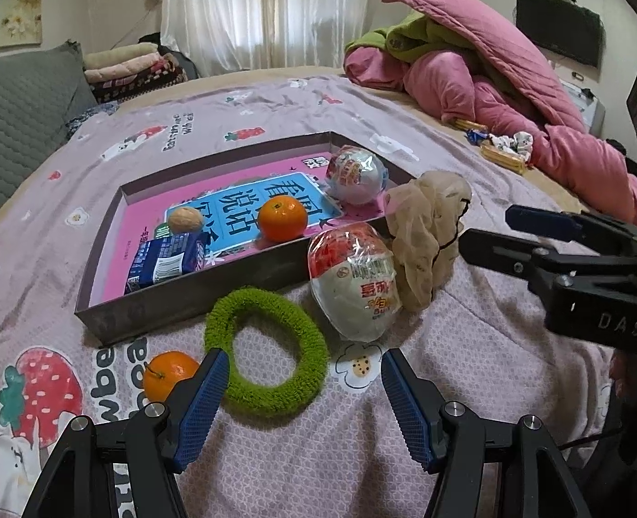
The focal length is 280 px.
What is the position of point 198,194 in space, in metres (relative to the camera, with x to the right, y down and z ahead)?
(-0.142, -0.078, 0.308)

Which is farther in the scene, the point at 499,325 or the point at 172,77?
the point at 172,77

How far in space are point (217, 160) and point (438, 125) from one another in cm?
49.9

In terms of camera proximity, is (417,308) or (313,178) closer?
(417,308)

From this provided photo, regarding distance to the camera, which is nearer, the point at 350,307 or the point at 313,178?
the point at 350,307

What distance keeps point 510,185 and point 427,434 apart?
0.390m

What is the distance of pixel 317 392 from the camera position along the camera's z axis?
5.66 inches

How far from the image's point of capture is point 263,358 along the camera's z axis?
0.159 meters

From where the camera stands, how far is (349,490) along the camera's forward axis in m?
0.102

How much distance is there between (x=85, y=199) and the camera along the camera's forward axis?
0.309 metres

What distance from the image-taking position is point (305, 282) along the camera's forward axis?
0.201 meters

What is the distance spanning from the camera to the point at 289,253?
0.599 feet

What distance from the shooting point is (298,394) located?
13.0 centimetres

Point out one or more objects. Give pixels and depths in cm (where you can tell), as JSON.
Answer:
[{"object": "loose orange", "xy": [169, 374], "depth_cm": 12.8}, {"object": "walnut", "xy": [183, 218], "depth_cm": 22.1}, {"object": "red-and-white egg toy", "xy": [354, 281], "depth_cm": 14.8}, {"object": "round toy egg", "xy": [356, 175], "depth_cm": 23.0}, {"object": "beige mesh scrunchie", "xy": [427, 236]}, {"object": "green fuzzy ring", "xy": [267, 352]}]

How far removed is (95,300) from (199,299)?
96 mm

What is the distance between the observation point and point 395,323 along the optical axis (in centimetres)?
17.8

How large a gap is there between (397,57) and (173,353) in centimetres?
105.2

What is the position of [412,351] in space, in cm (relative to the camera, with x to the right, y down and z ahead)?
(6.0, 5.7, 16.3)
